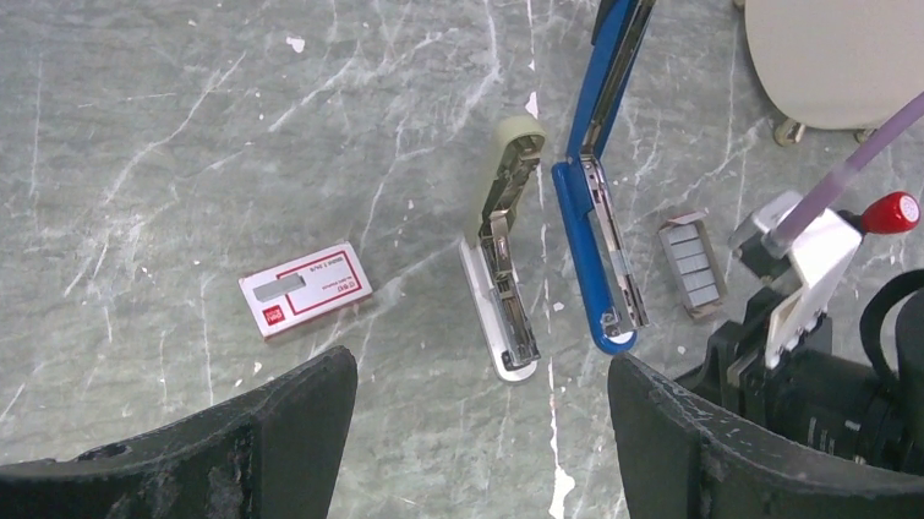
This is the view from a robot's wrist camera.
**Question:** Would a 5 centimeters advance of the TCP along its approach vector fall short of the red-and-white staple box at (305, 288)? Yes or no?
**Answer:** yes

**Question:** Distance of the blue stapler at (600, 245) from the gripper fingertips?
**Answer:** That's about 26.0 centimeters.

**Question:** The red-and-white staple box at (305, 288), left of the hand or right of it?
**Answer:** left

